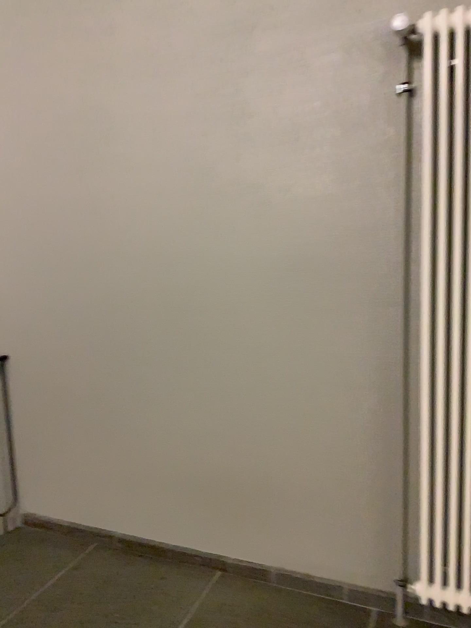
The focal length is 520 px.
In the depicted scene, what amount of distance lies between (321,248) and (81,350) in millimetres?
1278

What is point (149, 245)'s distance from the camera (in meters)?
2.28

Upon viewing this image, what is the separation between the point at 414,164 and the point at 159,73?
112 cm

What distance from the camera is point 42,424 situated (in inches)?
106

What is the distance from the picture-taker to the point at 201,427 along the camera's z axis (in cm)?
229

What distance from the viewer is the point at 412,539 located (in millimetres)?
1932

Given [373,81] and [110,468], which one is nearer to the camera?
[373,81]

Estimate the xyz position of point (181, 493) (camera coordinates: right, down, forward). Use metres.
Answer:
(-0.24, 0.85, 2.38)

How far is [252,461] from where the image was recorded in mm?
2207

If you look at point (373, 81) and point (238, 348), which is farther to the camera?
point (238, 348)

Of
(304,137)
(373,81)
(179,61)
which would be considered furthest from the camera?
(179,61)

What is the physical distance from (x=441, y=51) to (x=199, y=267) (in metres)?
1.16

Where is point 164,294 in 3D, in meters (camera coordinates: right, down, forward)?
(-0.31, -0.06, 2.28)

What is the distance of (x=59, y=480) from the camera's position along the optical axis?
8.81ft

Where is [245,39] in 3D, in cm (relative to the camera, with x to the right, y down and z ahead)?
(4, -102, 198)

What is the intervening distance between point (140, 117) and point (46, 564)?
204 centimetres

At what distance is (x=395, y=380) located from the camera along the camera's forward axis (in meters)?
1.92

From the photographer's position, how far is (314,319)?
202 centimetres

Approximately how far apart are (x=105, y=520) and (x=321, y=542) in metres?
1.10

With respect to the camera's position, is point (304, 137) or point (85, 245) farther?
point (85, 245)

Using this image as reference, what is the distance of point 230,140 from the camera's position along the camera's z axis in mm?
2059

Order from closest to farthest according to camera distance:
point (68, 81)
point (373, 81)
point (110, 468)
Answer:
point (373, 81) < point (68, 81) < point (110, 468)

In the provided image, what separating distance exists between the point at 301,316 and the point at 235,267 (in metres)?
0.34
